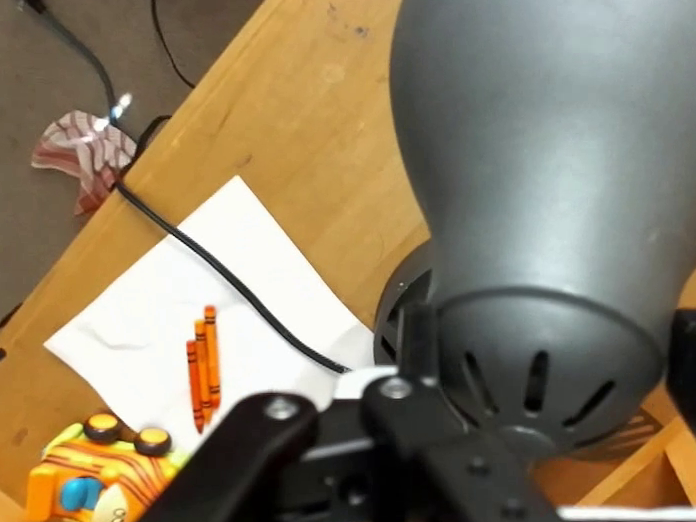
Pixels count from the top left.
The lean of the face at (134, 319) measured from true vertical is 89 degrees.
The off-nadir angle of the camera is 17 degrees.
